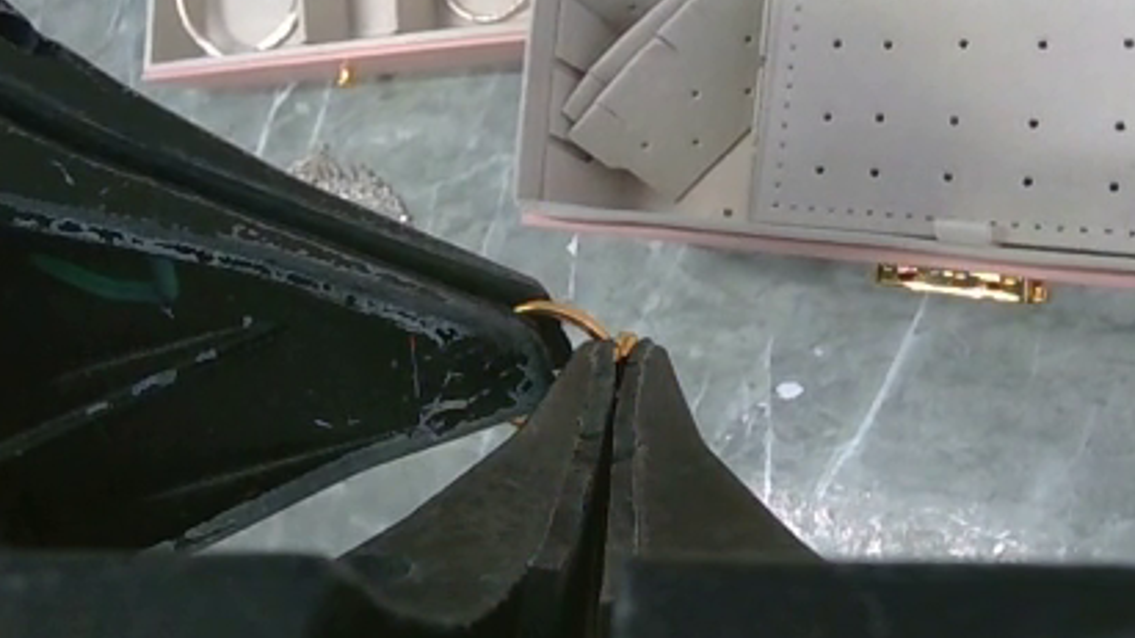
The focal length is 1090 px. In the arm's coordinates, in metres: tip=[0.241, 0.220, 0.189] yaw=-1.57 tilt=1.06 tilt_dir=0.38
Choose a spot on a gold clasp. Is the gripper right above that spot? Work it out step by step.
Gold clasp: pixel (984, 285)
Spot straight below the gripper: (1000, 344)
Error right in the picture: about 0.019 m
Error up in the picture: about 0.014 m
Picture right, in the arm's axes = (cos(yaw), sin(yaw)) = (cos(-1.57), sin(-1.57)) = (0.001, -1.000)
Picture up, in the arm's axes = (-sin(yaw), cos(yaw)) = (1.000, 0.001)
Move = error right * picture right + error up * picture up = 0.019 * (0.001, -1.000) + 0.014 * (1.000, 0.001) = (0.014, -0.019) m
New position = tip + move = (0.241, 0.220) + (0.014, -0.019) = (0.255, 0.201) m
Distance to move = sqrt(0.014^2 + (-0.019)^2) = 0.024 m
Lined up (within 0.02 m)? 0.024 >= 0.02, so no
